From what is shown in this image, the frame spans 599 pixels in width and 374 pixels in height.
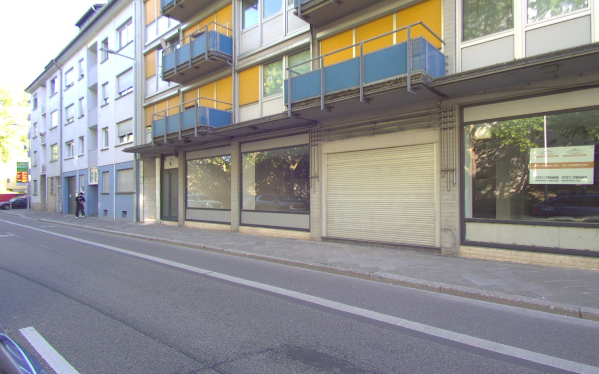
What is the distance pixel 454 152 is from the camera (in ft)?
25.5

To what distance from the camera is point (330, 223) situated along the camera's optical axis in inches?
404

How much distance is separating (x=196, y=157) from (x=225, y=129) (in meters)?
3.87

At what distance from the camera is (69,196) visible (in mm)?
28687

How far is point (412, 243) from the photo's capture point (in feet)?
27.9

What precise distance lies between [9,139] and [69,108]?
6302 cm

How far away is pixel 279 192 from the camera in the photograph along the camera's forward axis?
20.3 meters

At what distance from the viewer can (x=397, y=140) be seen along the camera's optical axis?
8.84 meters

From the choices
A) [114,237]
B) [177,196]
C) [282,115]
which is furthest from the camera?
[177,196]

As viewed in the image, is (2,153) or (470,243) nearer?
(470,243)

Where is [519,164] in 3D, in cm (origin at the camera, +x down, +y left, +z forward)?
(-88, -861, 1350)

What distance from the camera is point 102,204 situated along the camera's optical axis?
22.6m

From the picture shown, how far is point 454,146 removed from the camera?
7.81m

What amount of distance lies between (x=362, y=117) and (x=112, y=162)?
58.5 ft

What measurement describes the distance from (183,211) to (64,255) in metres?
6.66

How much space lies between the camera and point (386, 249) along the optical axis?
351 inches

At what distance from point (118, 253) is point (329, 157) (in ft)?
21.3

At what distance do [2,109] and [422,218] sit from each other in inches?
3965

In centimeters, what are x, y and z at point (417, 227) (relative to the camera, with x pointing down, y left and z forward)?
(97, -290, 846)

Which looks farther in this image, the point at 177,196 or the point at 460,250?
the point at 177,196

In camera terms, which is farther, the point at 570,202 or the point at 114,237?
the point at 570,202

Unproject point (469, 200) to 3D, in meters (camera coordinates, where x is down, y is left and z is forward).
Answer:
(0.29, -3.93, 7.99)

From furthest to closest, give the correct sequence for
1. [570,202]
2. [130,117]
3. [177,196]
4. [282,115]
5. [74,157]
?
[74,157], [130,117], [570,202], [177,196], [282,115]
